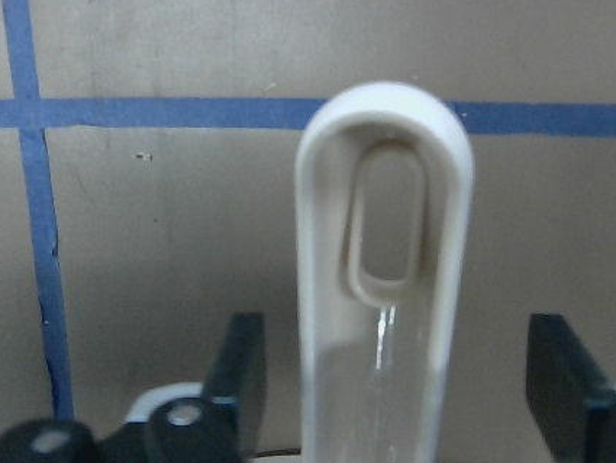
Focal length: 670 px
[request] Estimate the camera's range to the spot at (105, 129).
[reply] About 23.7 centimetres.
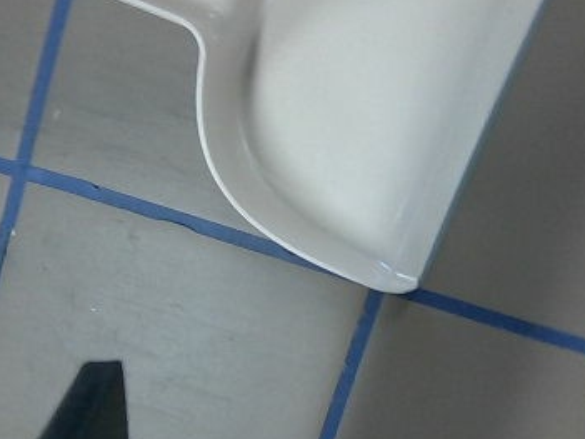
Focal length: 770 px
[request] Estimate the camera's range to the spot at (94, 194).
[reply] About 49.0 centimetres.
